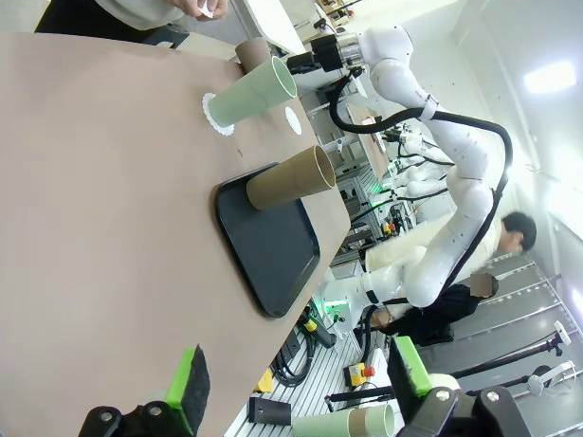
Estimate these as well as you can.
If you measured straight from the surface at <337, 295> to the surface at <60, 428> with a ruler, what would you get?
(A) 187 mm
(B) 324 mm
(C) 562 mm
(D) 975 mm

D

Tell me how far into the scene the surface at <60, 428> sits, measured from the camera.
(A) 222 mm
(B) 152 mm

A

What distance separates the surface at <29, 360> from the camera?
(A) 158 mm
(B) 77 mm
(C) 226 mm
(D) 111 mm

C

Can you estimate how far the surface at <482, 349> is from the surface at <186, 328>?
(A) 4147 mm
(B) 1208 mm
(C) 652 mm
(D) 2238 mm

A

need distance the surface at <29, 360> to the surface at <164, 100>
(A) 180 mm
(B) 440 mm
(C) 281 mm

B

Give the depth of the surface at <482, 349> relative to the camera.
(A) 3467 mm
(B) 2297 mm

A

